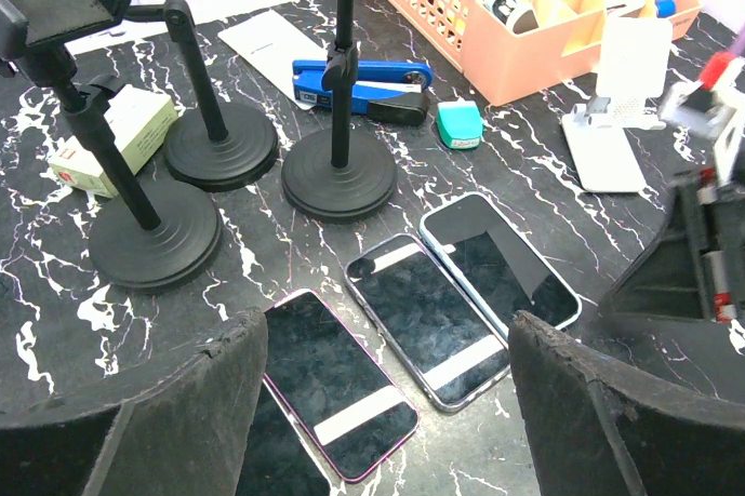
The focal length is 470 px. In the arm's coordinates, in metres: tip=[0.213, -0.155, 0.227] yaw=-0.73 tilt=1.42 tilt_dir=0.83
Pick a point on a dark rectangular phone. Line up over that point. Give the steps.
Dark rectangular phone: pixel (508, 280)
Going straight down, the gripper lands at: (369, 442)
Offset right in the image ≈ 0.115 m
Offset up in the image ≈ 0.134 m
Image right, in the arm's axes = (cos(yaw), sin(yaw)) = (cos(-0.73), sin(-0.73)) = (0.745, -0.667)
Image up, in the arm's axes = (-sin(yaw), cos(yaw)) = (0.667, 0.745)
Move = offset right × image right + offset up × image up = 0.115 × (0.745, -0.667) + 0.134 × (0.667, 0.745) = (0.175, 0.023) m
New position = tip + move = (0.213, -0.155) + (0.175, 0.023) = (0.388, -0.132) m
Distance to move = √(0.175² + 0.023²) = 0.177 m
Lined up before moving (within 0.02 m)? 0.177 ≥ 0.02, so no
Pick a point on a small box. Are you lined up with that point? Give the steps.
Small box: pixel (143, 114)
Going straight down, the gripper lands at: (369, 442)
Offset right in the image ≈ -0.225 m
Offset up in the image ≈ 0.289 m
Image right, in the arm's axes = (cos(yaw), sin(yaw)) = (cos(-0.73), sin(-0.73)) = (0.745, -0.667)
Image up, in the arm's axes = (-sin(yaw), cos(yaw)) = (0.667, 0.745)
Move = offset right × image right + offset up × image up = -0.225 × (0.745, -0.667) + 0.289 × (0.667, 0.745) = (0.025, 0.365) m
New position = tip + move = (0.213, -0.155) + (0.025, 0.365) = (0.238, 0.210) m
Distance to move = √(0.025² + 0.365²) = 0.366 m
Lined up (within 0.02 m)? 0.366 ≥ 0.02, so no
